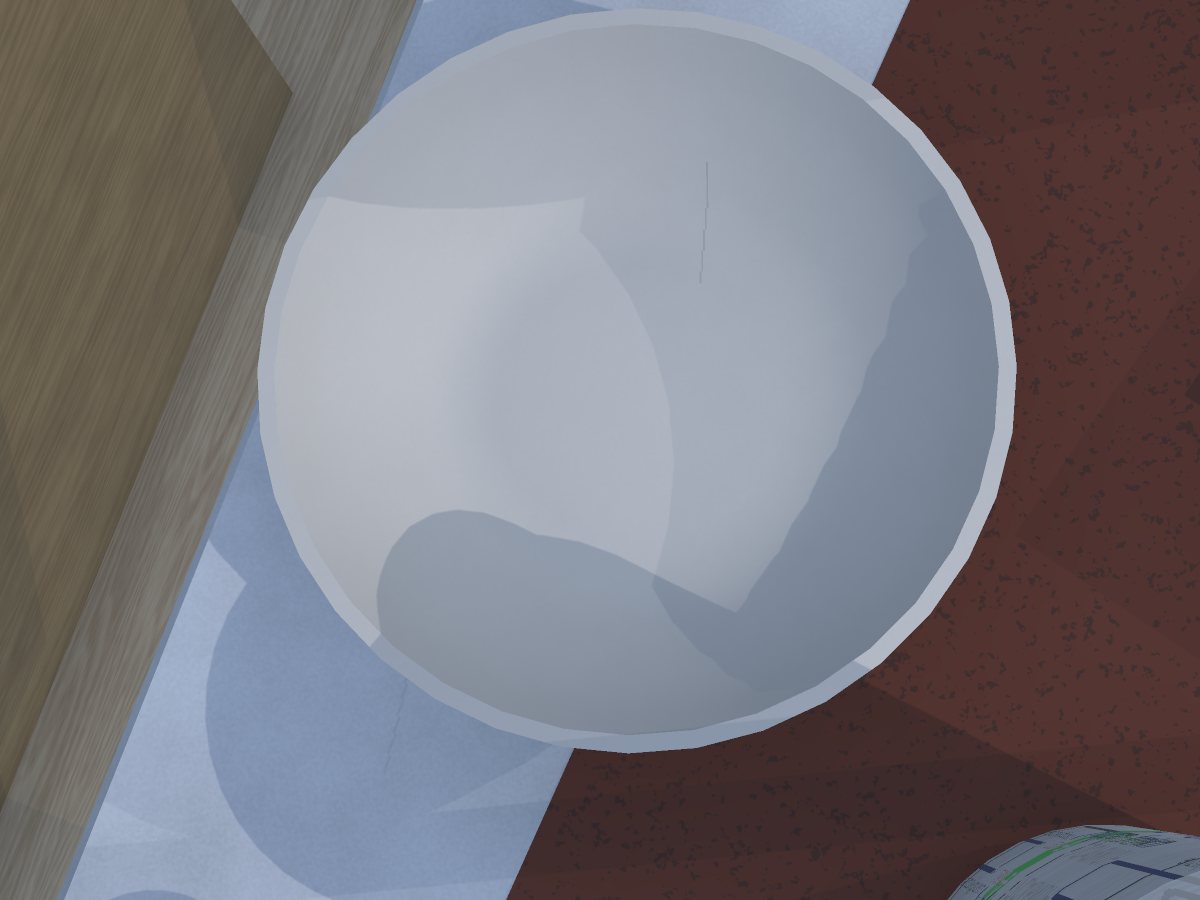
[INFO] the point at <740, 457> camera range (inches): 13.8
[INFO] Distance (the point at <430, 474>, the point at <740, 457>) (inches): 2.3
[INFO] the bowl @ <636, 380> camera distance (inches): 14.0
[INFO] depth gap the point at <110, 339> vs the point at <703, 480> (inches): 29.1
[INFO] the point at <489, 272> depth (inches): 14.1
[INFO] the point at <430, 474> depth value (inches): 13.8
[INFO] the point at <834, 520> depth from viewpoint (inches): 13.5
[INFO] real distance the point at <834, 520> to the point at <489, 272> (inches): 3.2
